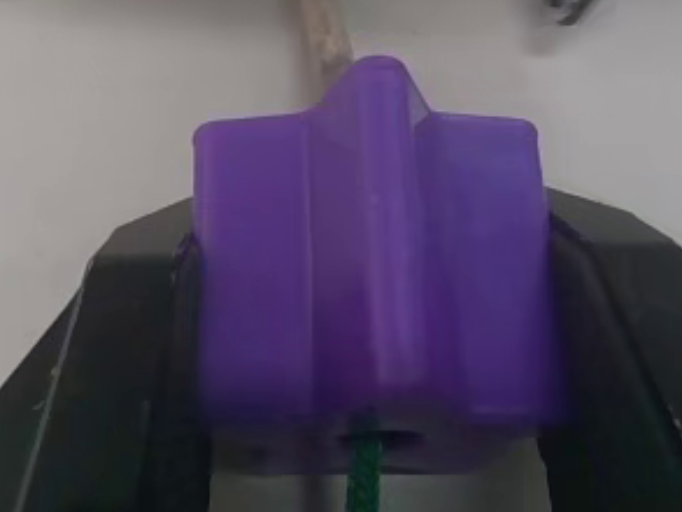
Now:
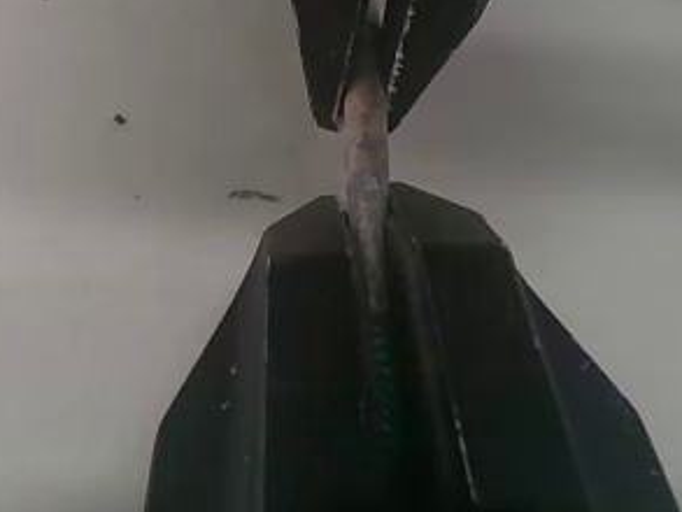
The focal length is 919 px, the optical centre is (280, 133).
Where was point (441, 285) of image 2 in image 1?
on the gripper
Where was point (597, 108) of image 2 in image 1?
hidden
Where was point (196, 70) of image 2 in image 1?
hidden
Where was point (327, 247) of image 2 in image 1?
on the gripper
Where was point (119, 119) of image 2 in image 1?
hidden
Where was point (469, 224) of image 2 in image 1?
on the gripper
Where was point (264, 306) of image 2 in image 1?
on the gripper
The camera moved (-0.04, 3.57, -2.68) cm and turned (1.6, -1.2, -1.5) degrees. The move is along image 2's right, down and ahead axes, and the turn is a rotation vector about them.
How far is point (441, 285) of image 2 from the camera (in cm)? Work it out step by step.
In image 1: it moves with the camera, so can't triangulate
Depth by eye: about 7.3 cm
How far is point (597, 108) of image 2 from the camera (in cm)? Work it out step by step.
In image 1: hidden, so can't triangulate
Depth by eye: about 11.9 cm
